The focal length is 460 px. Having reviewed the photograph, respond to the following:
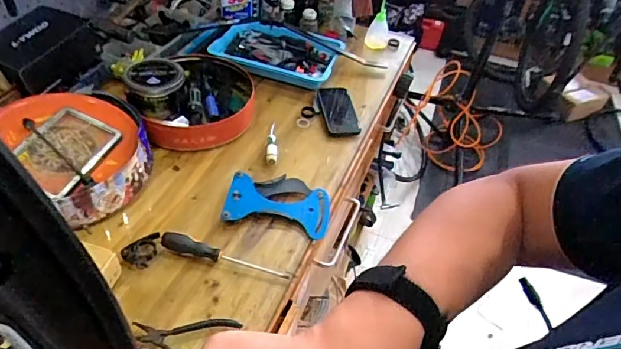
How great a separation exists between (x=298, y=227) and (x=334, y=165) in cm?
22.3

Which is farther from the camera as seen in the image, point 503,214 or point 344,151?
point 344,151

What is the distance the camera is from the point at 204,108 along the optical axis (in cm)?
104.7

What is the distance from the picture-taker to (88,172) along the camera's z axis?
0.838 m

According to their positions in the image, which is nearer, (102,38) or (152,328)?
(152,328)

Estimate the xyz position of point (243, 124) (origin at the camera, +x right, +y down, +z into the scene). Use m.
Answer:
(-0.151, -0.112, 1.040)

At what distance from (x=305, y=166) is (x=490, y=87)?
6.323 feet

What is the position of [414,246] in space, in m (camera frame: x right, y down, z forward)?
(0.077, 0.053, 0.342)

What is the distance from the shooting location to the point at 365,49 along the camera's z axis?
137.5cm

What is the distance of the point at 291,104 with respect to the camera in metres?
1.142

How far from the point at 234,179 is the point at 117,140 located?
232mm

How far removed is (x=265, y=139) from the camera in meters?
1.060

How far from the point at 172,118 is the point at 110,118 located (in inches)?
5.43

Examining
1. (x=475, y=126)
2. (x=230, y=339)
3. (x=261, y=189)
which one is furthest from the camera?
(x=475, y=126)

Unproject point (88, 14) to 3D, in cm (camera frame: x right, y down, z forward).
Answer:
(-53.8, -39.0, 112.6)

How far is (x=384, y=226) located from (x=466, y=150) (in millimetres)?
681

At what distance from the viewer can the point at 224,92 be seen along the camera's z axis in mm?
1134

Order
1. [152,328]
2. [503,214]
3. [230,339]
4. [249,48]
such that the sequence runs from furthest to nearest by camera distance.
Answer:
1. [249,48]
2. [152,328]
3. [503,214]
4. [230,339]

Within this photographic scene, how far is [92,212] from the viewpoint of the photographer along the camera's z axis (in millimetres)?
807

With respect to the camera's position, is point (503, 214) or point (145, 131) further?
point (145, 131)

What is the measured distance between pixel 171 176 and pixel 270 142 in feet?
0.710

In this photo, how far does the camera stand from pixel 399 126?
2.100 m

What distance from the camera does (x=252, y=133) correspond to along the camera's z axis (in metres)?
1.044
